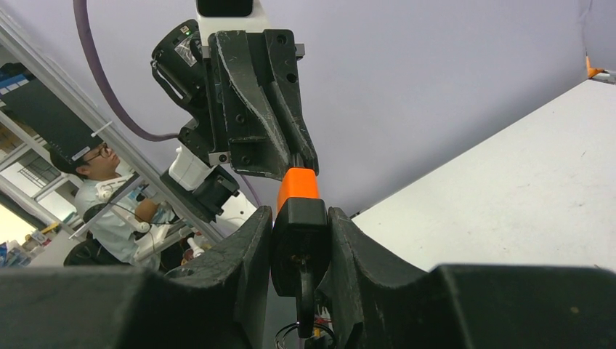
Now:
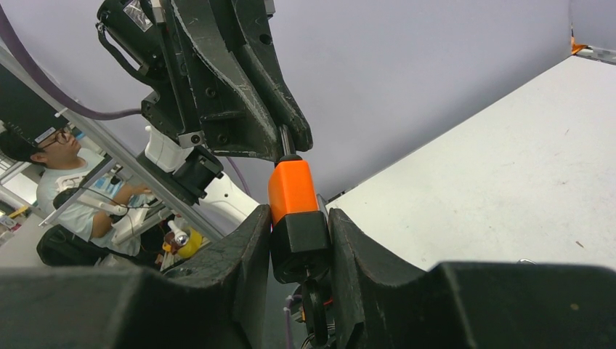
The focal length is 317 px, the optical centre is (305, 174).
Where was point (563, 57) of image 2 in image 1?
[579, 80]
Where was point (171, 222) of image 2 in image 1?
[190, 240]
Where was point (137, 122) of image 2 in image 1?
[164, 142]
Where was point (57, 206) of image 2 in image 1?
[86, 220]
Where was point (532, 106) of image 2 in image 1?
[547, 129]
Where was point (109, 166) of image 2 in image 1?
[135, 184]
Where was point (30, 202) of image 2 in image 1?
[60, 219]
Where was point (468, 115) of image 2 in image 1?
[483, 138]
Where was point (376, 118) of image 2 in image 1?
[390, 141]
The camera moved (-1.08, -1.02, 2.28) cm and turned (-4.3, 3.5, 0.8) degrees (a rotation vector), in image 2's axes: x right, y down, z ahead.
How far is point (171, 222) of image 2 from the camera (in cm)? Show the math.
In image 1: (190, 240)
Lens distortion: small
With the camera's turn undone = (190, 240) rotated by (4.3, -3.5, -0.8) degrees = (170, 219)
Shift in y = 219 − 222 = -3 px, too small to triangulate
Depth by eye ≈ 102.1 cm
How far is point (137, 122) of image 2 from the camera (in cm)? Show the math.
In image 1: (164, 142)
Lens distortion: small
With the camera's turn undone = (164, 142) rotated by (4.3, -3.5, -0.8) degrees = (138, 119)
Shift in y = 119 − 122 = -3 px, too small to triangulate
Depth by eye ≈ 67.5 cm
